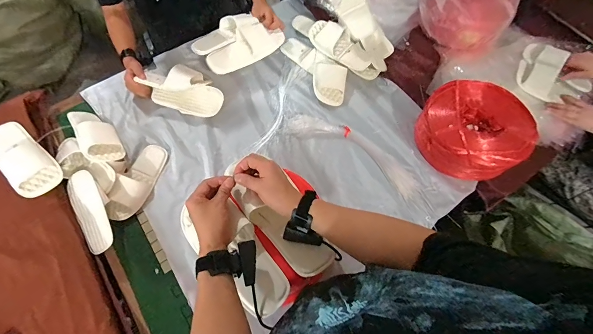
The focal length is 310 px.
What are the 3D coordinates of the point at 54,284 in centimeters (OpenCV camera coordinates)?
(-54.2, 26.3, 69.7)

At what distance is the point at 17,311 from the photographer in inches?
26.68

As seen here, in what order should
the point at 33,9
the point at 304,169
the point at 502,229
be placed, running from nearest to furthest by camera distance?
the point at 304,169
the point at 502,229
the point at 33,9

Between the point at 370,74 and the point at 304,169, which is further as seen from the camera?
the point at 370,74

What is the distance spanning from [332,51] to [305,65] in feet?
0.35

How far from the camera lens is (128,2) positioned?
1.23 m

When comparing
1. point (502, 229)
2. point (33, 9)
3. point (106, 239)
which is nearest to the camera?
point (106, 239)

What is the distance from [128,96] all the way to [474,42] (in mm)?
1159

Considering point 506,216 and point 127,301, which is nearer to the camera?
point 127,301

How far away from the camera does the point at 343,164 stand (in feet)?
3.07

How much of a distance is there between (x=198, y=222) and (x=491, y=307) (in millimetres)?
405

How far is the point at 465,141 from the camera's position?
81.5 centimetres

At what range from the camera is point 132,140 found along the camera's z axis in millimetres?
943

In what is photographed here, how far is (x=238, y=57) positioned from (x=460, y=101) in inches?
26.48

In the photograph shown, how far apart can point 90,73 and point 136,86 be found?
136.1 cm

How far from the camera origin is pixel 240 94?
1038 millimetres

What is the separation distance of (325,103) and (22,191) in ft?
2.79

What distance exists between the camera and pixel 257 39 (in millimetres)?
1009

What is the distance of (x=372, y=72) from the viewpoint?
1052 millimetres

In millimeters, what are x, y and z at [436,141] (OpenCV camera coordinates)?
(379, -69, 838)

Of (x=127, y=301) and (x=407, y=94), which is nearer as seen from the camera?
(x=127, y=301)

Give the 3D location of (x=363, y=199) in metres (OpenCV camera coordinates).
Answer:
(0.190, 0.091, 0.882)

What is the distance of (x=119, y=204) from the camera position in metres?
0.85
